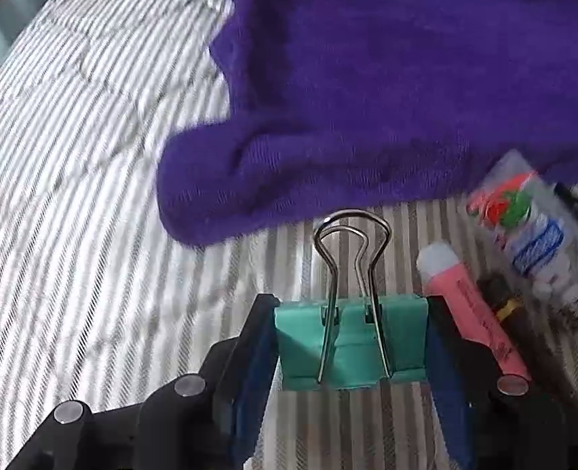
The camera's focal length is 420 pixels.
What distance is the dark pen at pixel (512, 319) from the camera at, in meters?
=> About 0.146 m.
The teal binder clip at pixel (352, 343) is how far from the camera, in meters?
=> About 0.108 m.
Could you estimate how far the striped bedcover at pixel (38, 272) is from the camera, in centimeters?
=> About 18.1 cm.
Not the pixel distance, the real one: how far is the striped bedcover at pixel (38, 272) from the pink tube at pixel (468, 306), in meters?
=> About 0.197 m.
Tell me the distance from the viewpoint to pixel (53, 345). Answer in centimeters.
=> About 16.3 cm.
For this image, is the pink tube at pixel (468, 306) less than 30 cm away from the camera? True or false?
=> True.
